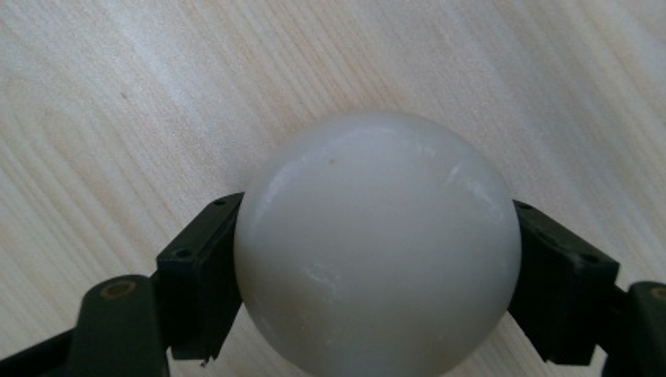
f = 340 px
Prompt: Which is the far one, the spot at pixel x=365, y=349 or the spot at pixel x=24, y=292?
Response: spot at pixel x=24, y=292

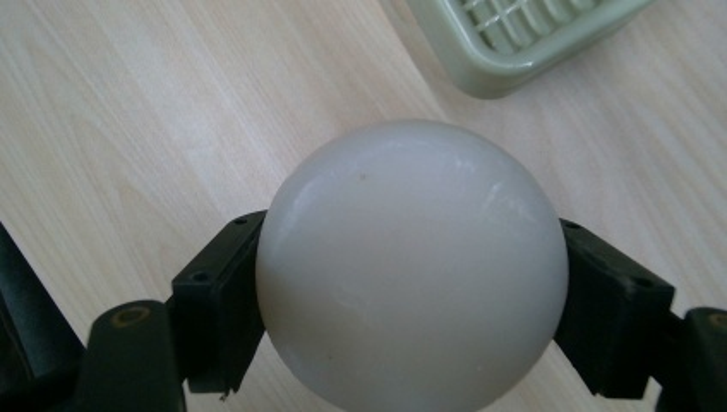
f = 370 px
Prompt: Which is the far one, the spot at pixel x=556, y=270 or the spot at pixel x=556, y=74?
Response: spot at pixel x=556, y=74

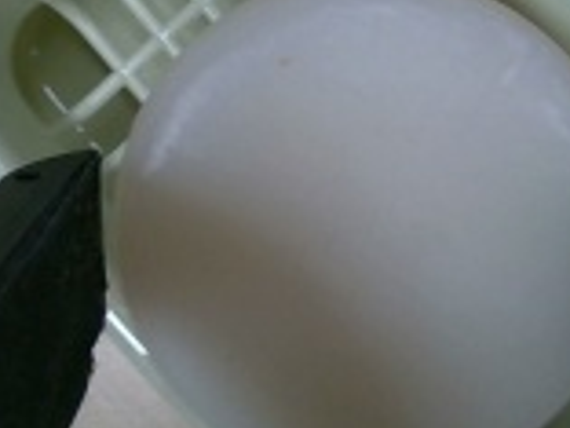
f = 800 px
Prompt: Which is the far one, the spot at pixel x=495, y=78 or the spot at pixel x=111, y=16?
Response: spot at pixel x=111, y=16

